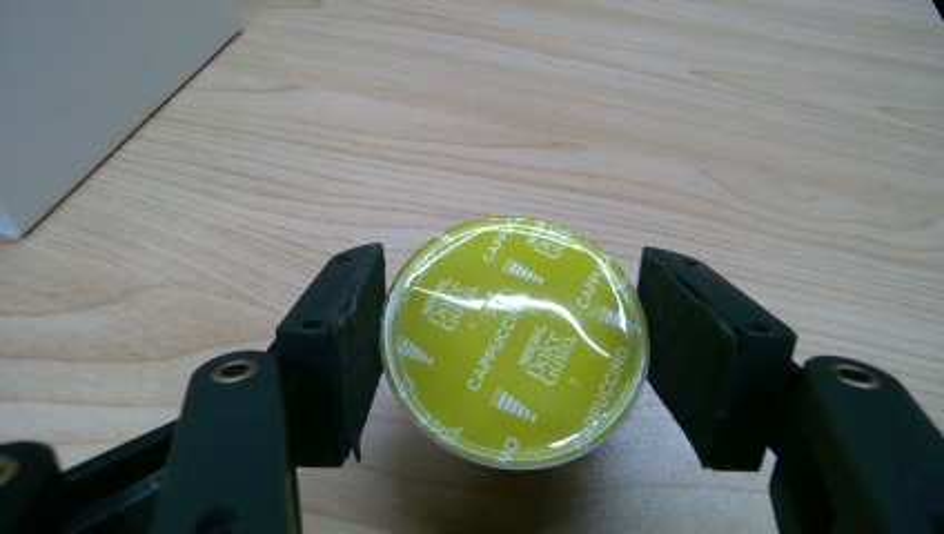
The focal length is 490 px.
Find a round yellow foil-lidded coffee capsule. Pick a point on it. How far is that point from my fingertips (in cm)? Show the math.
Where the fingertips would meet: at (509, 294), depth ~ 11.2 cm
Round yellow foil-lidded coffee capsule: at (515, 339), depth ~ 8.9 cm
Forward = object depth - fingertip depth = 8.9 - 11.2 = -2.3 cm
Right of the fingertips ~ -0.1 cm
Down from the fingertips ~ 0.7 cm
Distance = sqrt(forward**2 + right**2 + down**2) = sqrt((-2.3)**2 + (-0.1)**2 + 0.7**2) = 2.4 cm
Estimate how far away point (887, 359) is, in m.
0.137
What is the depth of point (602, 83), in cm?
20.3
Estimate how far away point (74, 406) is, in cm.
12.0
